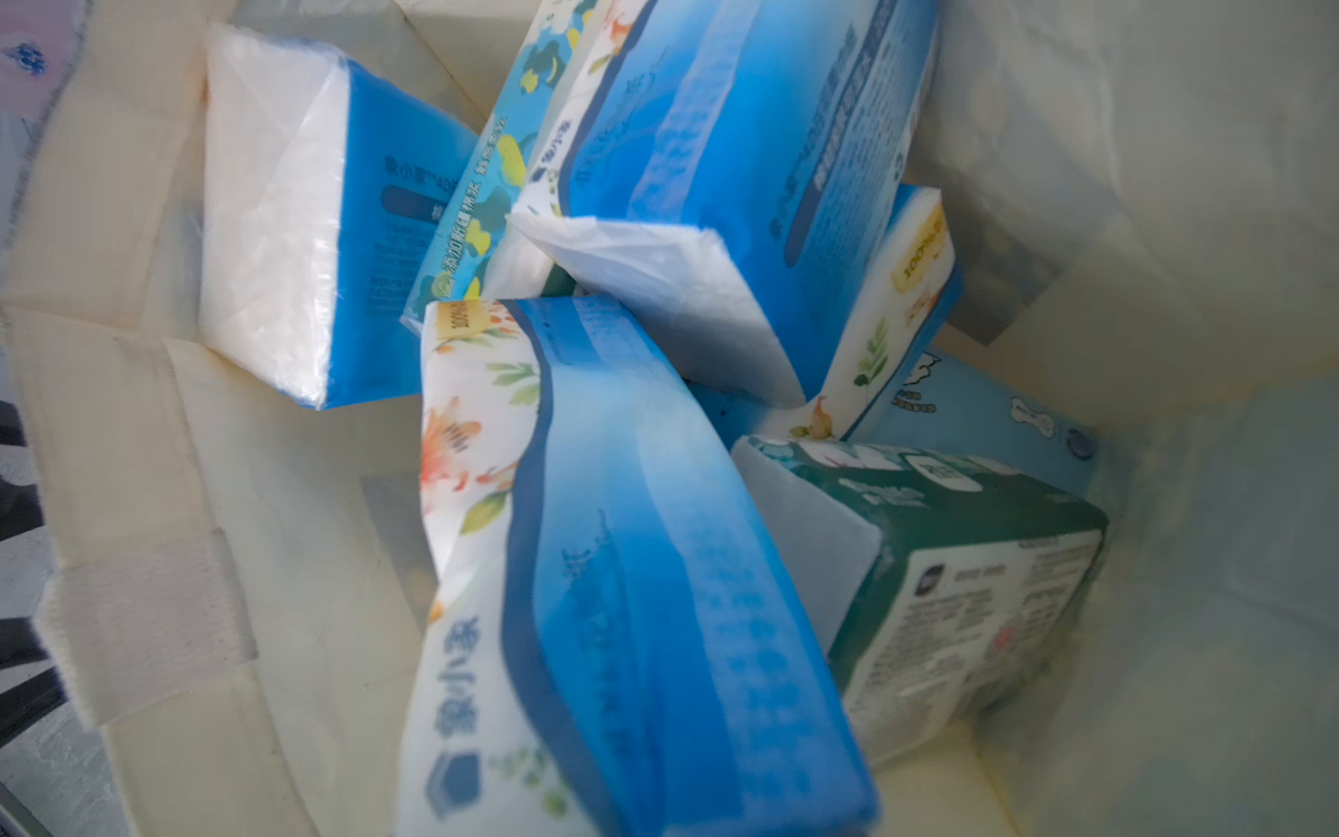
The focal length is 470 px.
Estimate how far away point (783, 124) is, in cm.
9.7
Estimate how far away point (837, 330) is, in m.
0.135
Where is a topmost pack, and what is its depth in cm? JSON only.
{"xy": [718, 161], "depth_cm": 9.0}
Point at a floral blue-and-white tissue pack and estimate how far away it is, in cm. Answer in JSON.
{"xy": [332, 158], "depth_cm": 13.4}
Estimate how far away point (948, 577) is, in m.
0.115
